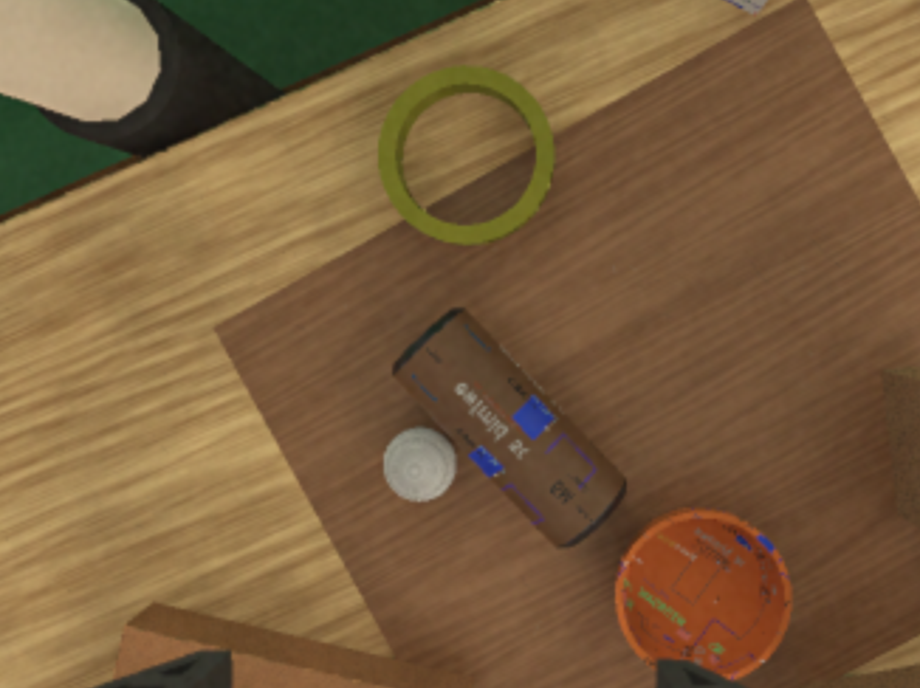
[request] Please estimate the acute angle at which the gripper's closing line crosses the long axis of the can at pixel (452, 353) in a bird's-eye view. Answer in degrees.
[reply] 45 degrees.
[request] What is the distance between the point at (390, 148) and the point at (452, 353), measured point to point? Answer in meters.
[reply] 0.12 m.
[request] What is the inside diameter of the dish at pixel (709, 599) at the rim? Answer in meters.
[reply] 0.09 m.
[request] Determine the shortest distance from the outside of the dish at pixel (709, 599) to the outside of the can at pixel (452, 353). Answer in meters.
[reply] 0.02 m.
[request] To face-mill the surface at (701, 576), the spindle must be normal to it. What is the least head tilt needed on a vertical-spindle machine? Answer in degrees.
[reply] 0 degrees.
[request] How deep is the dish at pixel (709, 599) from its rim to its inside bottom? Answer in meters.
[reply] 0.03 m.
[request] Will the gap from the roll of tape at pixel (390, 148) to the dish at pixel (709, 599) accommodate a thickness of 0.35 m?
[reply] No.
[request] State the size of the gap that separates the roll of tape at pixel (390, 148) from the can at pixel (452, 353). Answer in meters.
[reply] 0.03 m.
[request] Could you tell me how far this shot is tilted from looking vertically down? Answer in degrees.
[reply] 7 degrees.
